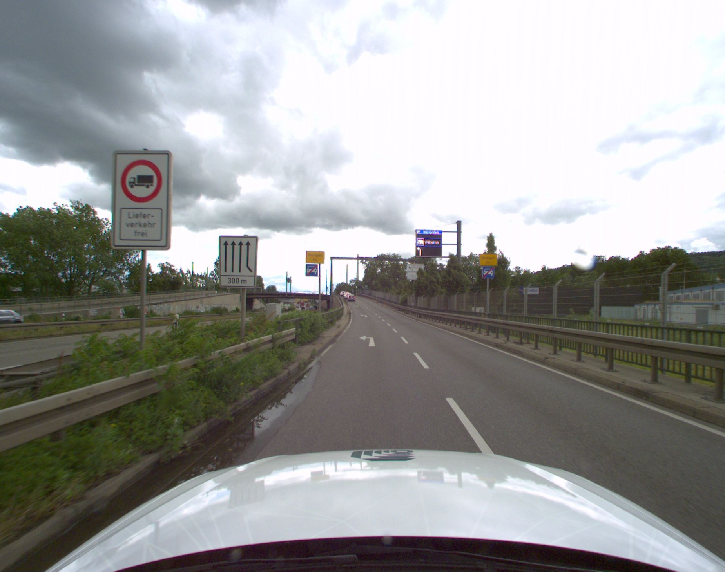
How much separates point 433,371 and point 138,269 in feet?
286

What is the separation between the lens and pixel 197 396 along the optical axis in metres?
4.62

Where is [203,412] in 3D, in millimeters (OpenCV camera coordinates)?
(-1954, 1558, 4733)

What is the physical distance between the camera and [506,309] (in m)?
17.6

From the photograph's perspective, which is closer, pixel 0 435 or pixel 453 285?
pixel 0 435

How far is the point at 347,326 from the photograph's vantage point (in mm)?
27044

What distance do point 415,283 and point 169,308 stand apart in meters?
48.3

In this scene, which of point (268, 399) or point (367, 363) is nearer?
point (268, 399)

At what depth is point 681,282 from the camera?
7301 millimetres

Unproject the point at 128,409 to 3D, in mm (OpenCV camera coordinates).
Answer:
(-2555, 1347, 4227)

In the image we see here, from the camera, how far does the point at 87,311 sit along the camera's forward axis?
4768cm

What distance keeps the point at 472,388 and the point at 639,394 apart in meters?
2.75

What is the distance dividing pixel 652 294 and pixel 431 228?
26295 millimetres

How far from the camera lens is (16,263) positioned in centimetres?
5222

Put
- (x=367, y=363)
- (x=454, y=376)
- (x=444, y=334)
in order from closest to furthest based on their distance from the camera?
(x=454, y=376)
(x=367, y=363)
(x=444, y=334)

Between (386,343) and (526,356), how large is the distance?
19.3ft

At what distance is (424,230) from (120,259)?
54.4m

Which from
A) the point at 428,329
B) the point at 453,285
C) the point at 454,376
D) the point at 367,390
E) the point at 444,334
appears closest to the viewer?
the point at 367,390

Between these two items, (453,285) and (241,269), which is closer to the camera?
(241,269)

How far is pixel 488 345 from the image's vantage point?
1424 centimetres

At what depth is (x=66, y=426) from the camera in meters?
3.36

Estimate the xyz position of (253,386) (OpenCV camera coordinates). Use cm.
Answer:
(-187, 174, 663)

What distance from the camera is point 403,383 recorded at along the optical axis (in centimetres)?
746
